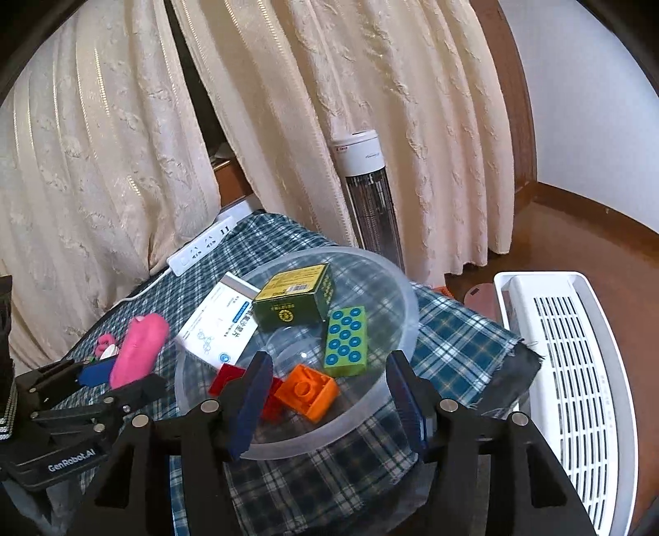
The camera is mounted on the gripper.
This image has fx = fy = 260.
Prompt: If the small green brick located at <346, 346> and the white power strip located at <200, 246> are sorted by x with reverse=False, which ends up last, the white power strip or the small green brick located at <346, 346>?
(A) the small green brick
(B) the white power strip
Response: A

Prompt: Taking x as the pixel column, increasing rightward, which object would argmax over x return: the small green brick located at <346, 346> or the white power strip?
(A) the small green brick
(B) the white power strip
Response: A

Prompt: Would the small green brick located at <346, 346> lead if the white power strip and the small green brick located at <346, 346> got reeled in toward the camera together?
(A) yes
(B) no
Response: A

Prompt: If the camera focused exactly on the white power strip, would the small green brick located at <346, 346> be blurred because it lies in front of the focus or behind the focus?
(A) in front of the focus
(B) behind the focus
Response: A

